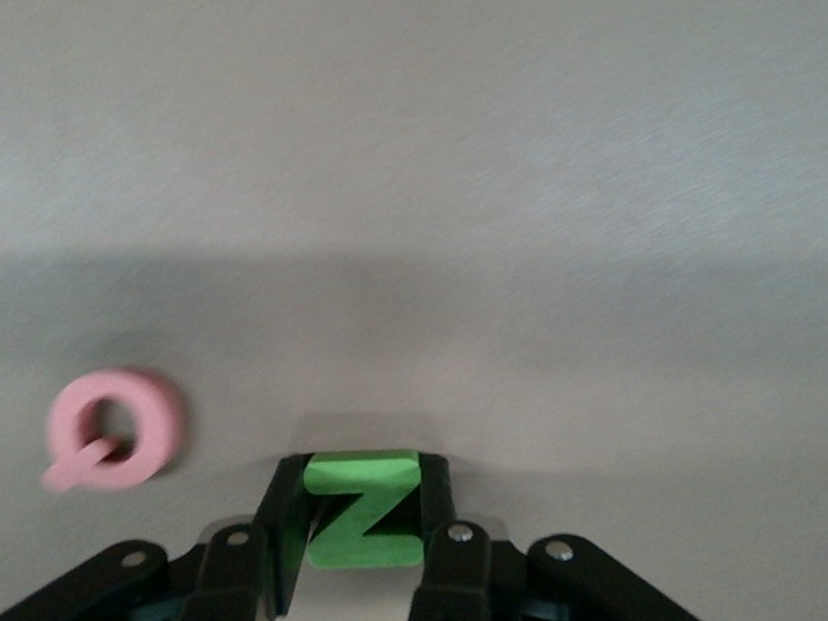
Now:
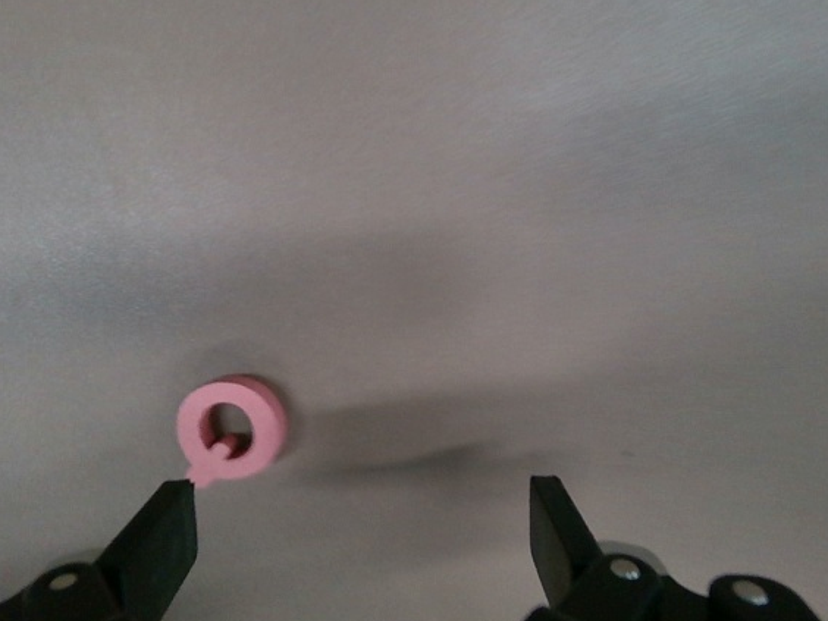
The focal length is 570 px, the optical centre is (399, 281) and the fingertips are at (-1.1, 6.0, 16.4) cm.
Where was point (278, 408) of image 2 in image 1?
[176, 416]
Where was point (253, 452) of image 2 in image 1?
[132, 462]
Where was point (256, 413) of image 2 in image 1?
[149, 416]
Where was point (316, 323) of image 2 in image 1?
[245, 330]
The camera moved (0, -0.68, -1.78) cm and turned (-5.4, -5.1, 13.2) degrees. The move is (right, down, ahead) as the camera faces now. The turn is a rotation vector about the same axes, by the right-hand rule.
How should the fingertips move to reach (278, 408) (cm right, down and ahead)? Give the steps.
Same point in image 1: (176, 416)
Lens distortion: small, but the shift is too small to rely on once the turn is undone
Depth ≈ 17.7 cm
Right of the camera = (x − centre x) × depth ÷ focal length = (278 − 399) × 17.7 ÷ 570 = -3.8 cm
Down from the camera = (y − centre y) × depth ÷ focal length = (408 − 281) × 17.7 ÷ 570 = 3.9 cm
From the fingertips = (right, down, depth) − fingertips = (-3.8, 3.9, 17.7) − (-1.1, 6.0, 16.4) = (-2.7, -2.1, 1.3) cm
Between the fingers? no
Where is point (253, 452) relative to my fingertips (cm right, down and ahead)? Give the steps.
Same point in image 1: (132, 462)
Lens distortion: small
Without the rotation = (132, 462) rotated by (5.4, 5.1, -13.2) degrees = (237, 447)
Parallax in x = 237 − 253 = -16 px
Pixels from centre = 237 − 399 = -162 px
Depth = (focal length × move right − pixels from centre × move ahead) ÷ parallax = (570 × 0 − (-162) × (-1.78)) ÷ (-16) = (0 − 288.36) ÷ (-16) = -288.36 ÷ (-16) = 18.0 cm
Right of the camera = (x − centre x) × depth ÷ focal length = (253 − 399) × 18.0 ÷ 570 = -4.6 cm
Down from the camera = (y − centre y) × depth ÷ focal length = (452 − 281) × 18.0 ÷ 570 = 5.4 cm
From the fingertips = (right, down, depth) − fingertips = (-4.6, 5.4, 18.0) − (-1.1, 6.0, 16.4) = (-3.5, -0.6, 1.6) cm
Between the fingers? no
